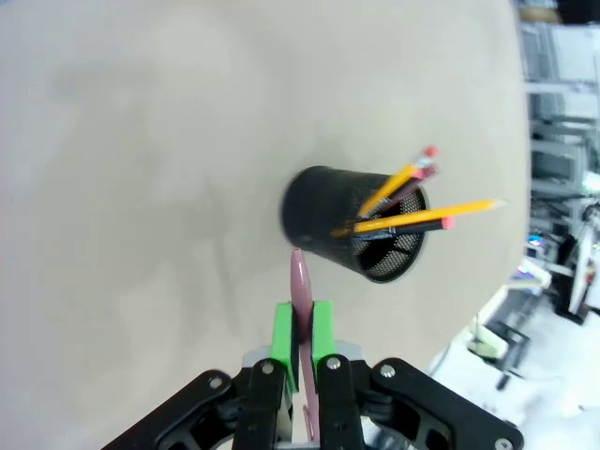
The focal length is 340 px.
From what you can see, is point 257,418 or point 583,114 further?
point 583,114

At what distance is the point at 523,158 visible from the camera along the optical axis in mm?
571

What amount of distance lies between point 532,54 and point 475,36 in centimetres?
317.1

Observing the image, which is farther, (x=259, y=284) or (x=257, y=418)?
(x=259, y=284)

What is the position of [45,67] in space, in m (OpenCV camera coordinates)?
(-0.179, -0.116, 0.169)

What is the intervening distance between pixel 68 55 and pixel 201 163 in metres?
0.14

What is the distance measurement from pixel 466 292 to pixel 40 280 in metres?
0.59

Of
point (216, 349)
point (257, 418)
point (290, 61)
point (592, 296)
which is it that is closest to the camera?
point (257, 418)

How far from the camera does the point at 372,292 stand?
1.292 feet

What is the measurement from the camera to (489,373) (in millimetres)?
675

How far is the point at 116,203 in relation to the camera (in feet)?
0.73

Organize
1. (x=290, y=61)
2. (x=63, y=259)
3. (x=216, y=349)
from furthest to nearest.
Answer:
(x=216, y=349) → (x=290, y=61) → (x=63, y=259)

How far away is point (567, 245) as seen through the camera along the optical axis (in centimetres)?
207.9

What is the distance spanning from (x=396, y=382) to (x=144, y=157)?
221 millimetres

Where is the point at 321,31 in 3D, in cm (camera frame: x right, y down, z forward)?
(1.8, -18.7, 27.8)

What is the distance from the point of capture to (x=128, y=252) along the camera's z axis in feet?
0.77

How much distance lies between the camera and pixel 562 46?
247.5cm

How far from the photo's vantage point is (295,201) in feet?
0.95

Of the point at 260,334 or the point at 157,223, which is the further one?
the point at 260,334

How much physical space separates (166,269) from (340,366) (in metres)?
0.19

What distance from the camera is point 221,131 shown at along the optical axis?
25.5 cm

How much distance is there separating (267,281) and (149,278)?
0.11 m

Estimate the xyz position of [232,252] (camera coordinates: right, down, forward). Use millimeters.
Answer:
(-59, 17, 285)
